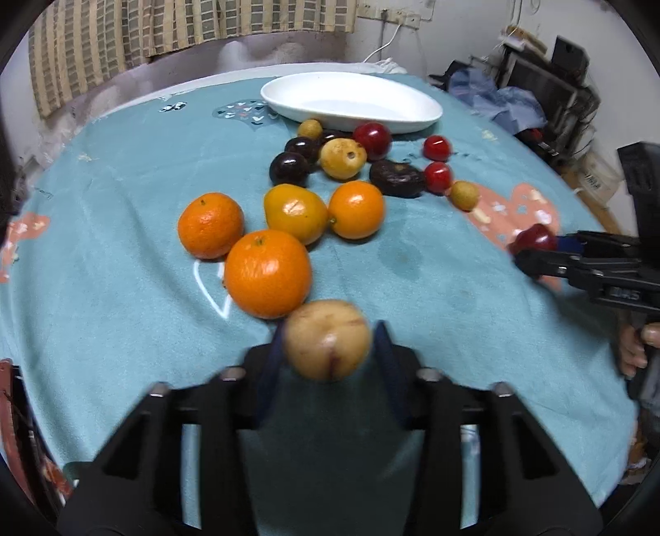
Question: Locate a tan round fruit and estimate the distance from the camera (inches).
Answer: (x=328, y=339), 3.7 inches

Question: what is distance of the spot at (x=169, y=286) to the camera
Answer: Roughly 5.3 inches.

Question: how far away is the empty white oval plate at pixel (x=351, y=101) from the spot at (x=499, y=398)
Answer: 15.9 inches

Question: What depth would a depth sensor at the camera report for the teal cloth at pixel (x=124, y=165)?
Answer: Its depth is about 8.5 inches.

